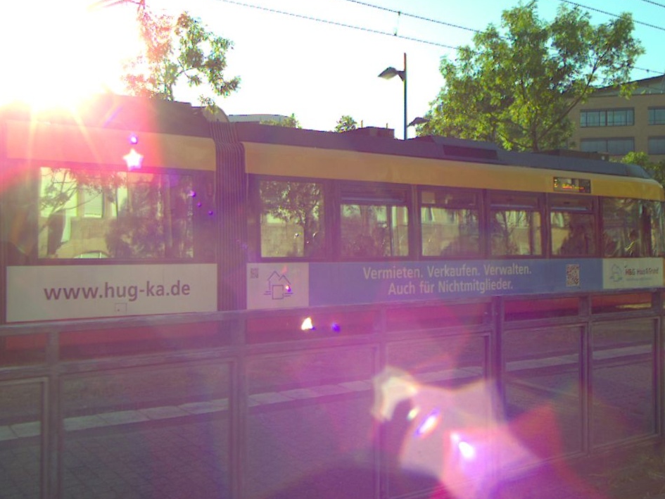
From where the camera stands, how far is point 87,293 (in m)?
8.52

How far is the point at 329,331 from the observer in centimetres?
1119

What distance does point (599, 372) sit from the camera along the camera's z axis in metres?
6.66

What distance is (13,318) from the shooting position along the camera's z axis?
7.97 meters

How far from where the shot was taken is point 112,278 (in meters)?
8.76

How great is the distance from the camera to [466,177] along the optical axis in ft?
43.1

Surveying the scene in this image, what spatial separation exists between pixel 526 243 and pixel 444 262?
2.41 meters

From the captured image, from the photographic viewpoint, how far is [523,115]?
2304 cm

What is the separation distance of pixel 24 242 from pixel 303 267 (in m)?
4.27

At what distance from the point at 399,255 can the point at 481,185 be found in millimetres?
2380

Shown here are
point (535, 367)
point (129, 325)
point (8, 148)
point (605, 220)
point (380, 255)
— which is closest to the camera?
point (535, 367)

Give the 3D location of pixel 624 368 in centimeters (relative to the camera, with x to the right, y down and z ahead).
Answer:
(264, 104, 688)

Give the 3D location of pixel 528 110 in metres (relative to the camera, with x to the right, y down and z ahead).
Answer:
(6.04, -4.22, 22.80)

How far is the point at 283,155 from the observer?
10.6 metres

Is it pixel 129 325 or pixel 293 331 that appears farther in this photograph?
pixel 293 331

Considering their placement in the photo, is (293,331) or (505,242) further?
(505,242)

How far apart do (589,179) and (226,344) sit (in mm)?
9639

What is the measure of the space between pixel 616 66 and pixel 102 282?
1864 centimetres

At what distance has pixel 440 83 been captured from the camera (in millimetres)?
22512

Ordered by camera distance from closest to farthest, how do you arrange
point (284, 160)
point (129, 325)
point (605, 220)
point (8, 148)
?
point (8, 148)
point (129, 325)
point (284, 160)
point (605, 220)

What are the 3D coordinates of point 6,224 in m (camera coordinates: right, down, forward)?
(-3.97, -0.28, 7.99)

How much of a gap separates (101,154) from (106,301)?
1834 millimetres
